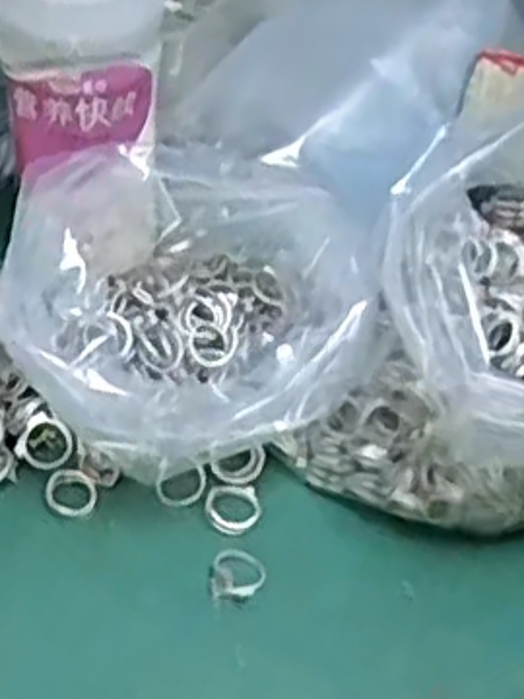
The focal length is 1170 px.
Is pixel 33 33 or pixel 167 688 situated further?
pixel 33 33

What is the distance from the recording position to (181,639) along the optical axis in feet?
1.372

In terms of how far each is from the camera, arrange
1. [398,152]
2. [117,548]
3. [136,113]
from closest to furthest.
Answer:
[117,548]
[136,113]
[398,152]

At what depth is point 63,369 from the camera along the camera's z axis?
1.331 ft

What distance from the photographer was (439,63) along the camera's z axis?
62.7cm

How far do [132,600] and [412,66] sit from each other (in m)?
0.334

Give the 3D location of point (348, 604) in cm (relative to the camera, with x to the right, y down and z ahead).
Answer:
(3.2, 9.5, 43.2)

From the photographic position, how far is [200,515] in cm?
45.6

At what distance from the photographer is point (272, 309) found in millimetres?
512

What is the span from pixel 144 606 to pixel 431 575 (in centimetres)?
10.9

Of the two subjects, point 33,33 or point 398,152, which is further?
point 398,152

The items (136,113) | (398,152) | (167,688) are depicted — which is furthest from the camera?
(398,152)

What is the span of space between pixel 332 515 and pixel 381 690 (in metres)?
0.081

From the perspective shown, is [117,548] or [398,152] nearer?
[117,548]

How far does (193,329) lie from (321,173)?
0.142 meters

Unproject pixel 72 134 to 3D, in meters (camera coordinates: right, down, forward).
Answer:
(-0.078, -0.088, 0.487)

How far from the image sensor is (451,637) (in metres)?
0.423

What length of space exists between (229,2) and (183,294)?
0.282 m

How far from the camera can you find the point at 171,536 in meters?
0.450

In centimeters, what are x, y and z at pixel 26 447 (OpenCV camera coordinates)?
(-9.5, 4.0, 46.8)

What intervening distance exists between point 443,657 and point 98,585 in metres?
0.128

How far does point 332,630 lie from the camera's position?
1.391ft

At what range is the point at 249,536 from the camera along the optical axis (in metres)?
0.449
